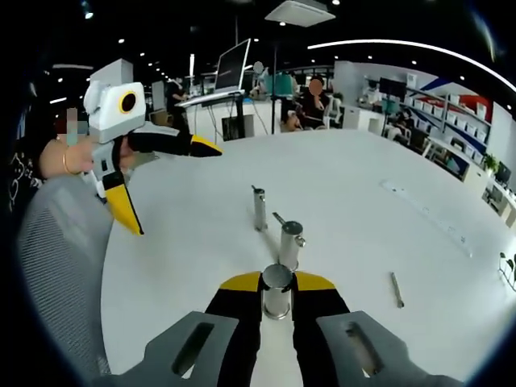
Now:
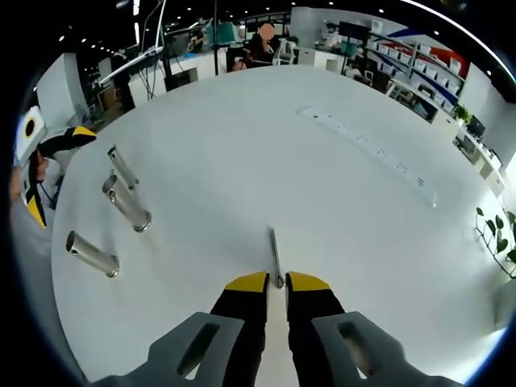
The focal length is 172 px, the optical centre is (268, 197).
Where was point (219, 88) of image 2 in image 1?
[304, 147]
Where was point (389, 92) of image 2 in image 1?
[426, 151]
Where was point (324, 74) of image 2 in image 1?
[377, 141]
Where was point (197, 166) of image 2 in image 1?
[322, 222]
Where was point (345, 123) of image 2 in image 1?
[410, 195]
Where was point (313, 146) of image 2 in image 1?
[396, 215]
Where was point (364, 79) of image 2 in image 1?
[403, 138]
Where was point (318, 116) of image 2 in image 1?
[393, 188]
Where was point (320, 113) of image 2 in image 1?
[393, 185]
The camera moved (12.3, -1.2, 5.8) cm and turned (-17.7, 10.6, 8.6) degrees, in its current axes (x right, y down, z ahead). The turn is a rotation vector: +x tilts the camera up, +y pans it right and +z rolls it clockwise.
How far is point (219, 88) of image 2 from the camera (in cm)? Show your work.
Match in image 1: (304, 147)
Lens distortion: too large to triangulate
Estimated depth ≈ 40.0 cm
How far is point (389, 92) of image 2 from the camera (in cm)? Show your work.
Match in image 1: (426, 151)
Lens distortion: too large to triangulate
Estimated depth ≈ 176.2 cm
